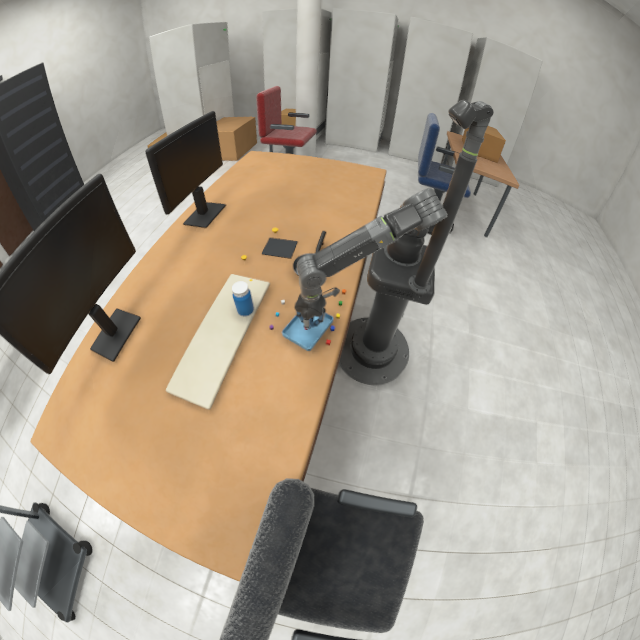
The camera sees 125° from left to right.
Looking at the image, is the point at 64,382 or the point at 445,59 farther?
the point at 445,59

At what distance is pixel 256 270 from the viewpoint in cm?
120.7

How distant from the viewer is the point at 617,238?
298.5 cm

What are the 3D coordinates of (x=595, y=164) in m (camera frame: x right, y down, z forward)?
(4.665, -2.633, 2.870)

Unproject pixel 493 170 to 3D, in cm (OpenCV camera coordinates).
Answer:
(163.1, -140.5, 217.1)

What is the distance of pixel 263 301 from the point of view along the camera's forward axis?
1113mm

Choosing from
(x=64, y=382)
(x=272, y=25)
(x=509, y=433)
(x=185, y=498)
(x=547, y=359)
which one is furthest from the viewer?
(x=272, y=25)

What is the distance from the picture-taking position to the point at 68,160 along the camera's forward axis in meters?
2.44

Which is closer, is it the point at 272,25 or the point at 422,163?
the point at 422,163

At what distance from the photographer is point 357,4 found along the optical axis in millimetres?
2363

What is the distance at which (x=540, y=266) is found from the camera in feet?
8.28

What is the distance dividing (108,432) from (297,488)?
74.3cm

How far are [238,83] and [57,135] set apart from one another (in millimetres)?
3094

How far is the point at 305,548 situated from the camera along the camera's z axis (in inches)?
30.34

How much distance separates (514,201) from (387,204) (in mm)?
2171

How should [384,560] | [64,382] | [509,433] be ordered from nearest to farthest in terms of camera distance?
[384,560] → [64,382] → [509,433]

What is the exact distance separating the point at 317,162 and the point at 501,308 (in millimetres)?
1865

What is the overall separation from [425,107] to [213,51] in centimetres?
296.6

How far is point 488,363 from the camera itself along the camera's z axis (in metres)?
1.84

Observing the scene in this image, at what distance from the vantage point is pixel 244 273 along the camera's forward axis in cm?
119.6

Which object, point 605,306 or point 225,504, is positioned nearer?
point 225,504

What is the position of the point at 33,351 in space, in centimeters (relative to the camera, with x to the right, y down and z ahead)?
(-88.3, 9.7, 59.2)

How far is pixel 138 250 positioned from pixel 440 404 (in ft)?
9.35
